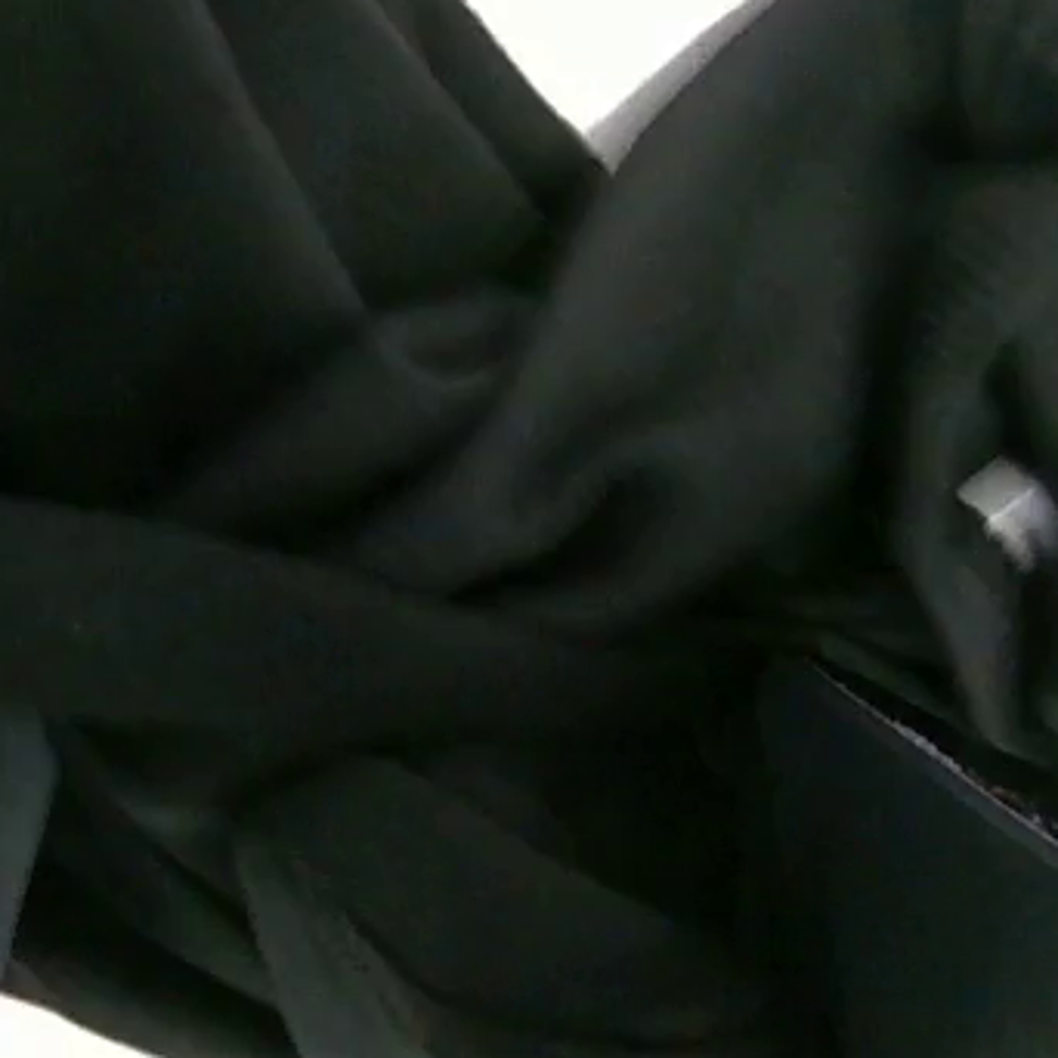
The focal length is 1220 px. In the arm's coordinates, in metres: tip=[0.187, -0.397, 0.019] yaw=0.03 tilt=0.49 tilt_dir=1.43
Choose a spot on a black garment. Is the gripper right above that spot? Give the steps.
Black garment: at (13, 261)
Going straight down, the gripper lands at: (402, 675)
Offset right in the image ~ -0.035 m
Offset up in the image ~ 0.055 m
Image right, in the arm's axes = (cos(yaw), sin(yaw)) = (cos(0.03), sin(0.03)) = (1.000, 0.030)
Image up, in the arm's axes = (-sin(yaw), cos(yaw)) = (-0.030, 1.000)
Move = offset right * image right + offset up * image up = -0.035 * (1.000, 0.030) + 0.055 * (-0.030, 1.000) = (-0.037, 0.054) m
Goal = tip + move = (0.187, -0.397) + (-0.037, 0.054) = (0.150, -0.343) m
Distance to move = sqrt((-0.037)**2 + 0.054**2) = 0.065 m
Lined up (within 0.02 m)? 0.065 >= 0.02, so no
